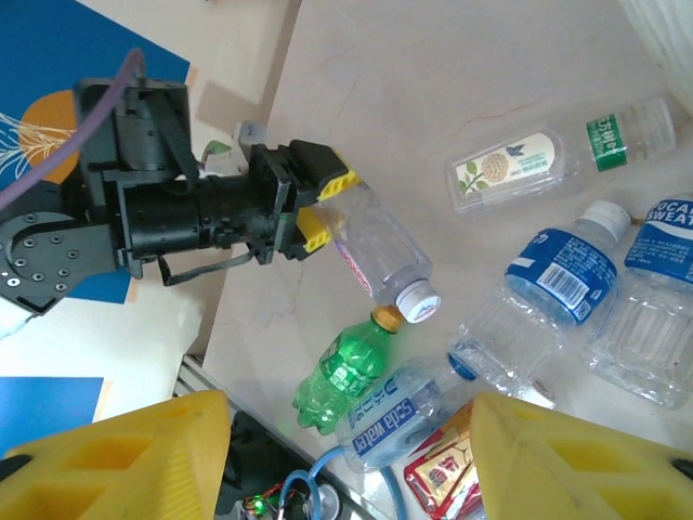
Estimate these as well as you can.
**Question:** Answer false or true: in the wrist camera view, the gripper is to the right of the white round cap near (417, 302).
**Answer:** false

**Question:** From the wrist camera's view, which side of the white round cap near (417, 302) faces away from the gripper: left or right?
**Answer:** right

